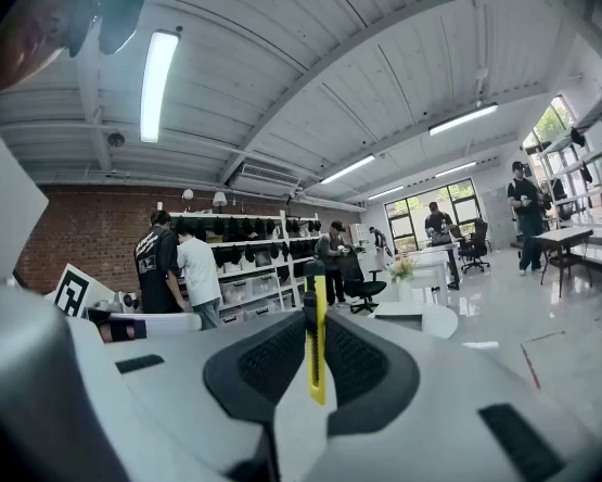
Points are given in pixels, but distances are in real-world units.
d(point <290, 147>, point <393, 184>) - 327.5 cm
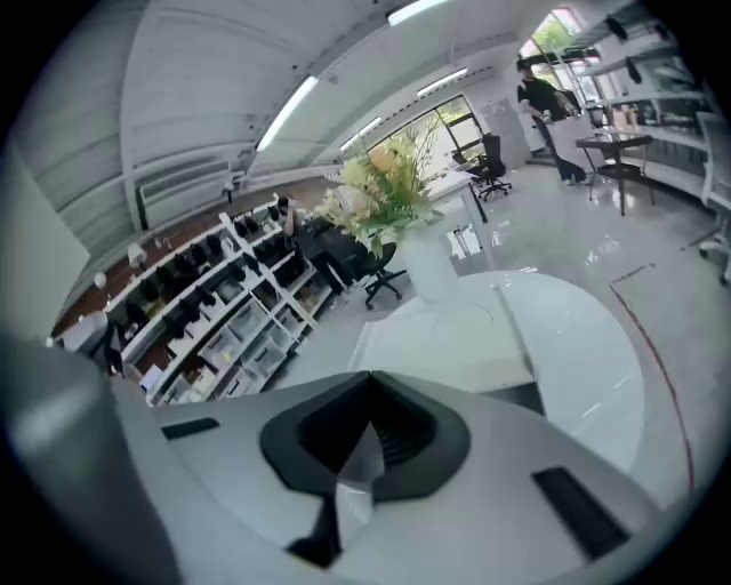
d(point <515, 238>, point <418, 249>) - 186.6 cm
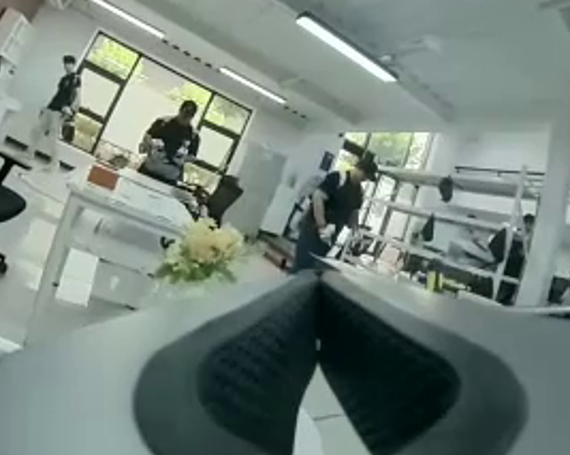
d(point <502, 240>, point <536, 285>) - 57.9 cm
